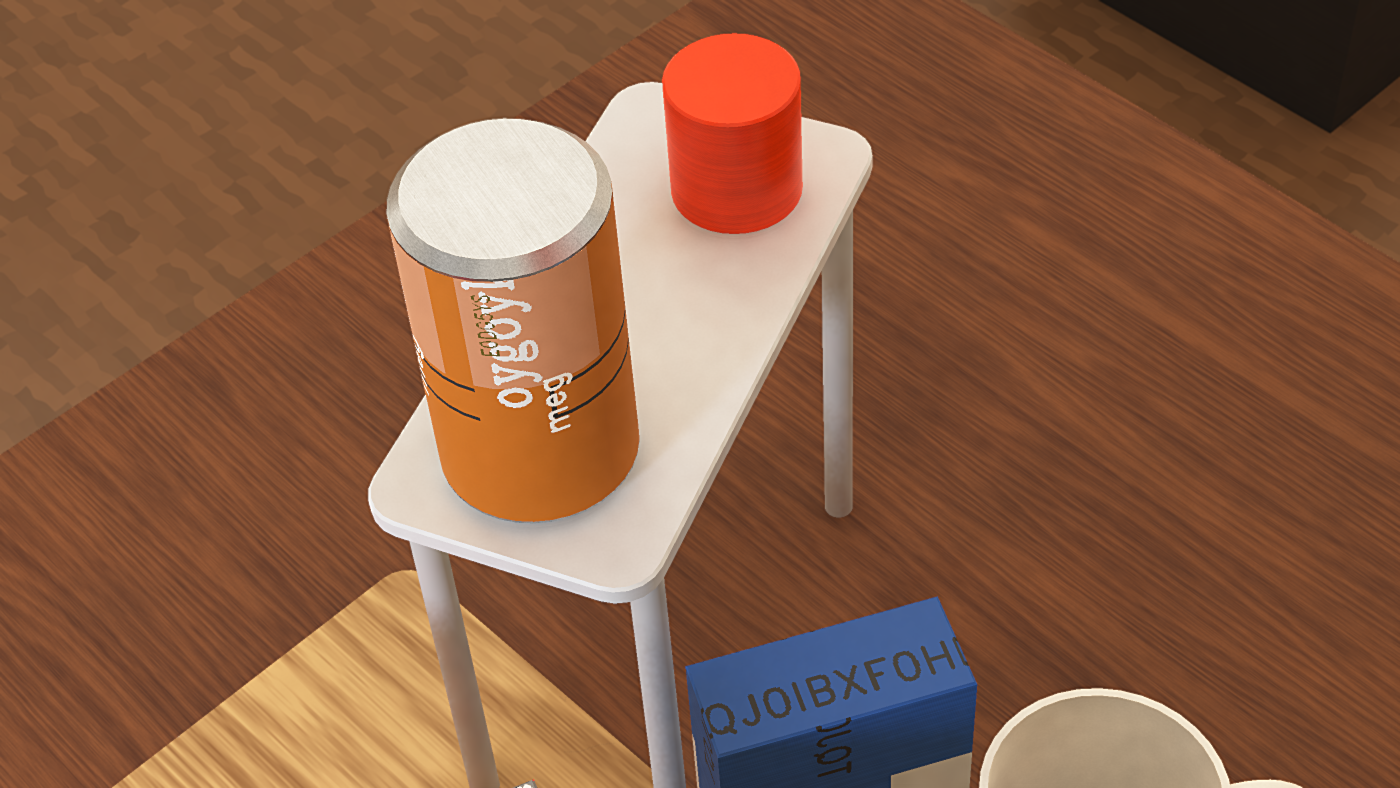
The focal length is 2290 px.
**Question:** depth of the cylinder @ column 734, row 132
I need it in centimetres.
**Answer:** 77.9 centimeters

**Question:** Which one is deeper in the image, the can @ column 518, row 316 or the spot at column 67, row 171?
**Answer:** The spot at column 67, row 171

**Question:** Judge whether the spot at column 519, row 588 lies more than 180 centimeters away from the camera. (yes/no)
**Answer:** No

